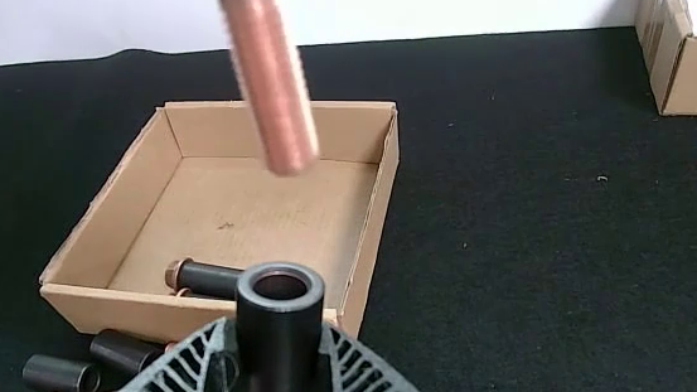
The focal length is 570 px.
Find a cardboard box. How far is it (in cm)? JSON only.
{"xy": [189, 193], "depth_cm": 38.1}
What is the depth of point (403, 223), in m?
0.335
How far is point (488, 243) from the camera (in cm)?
31.2
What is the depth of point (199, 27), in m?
0.512
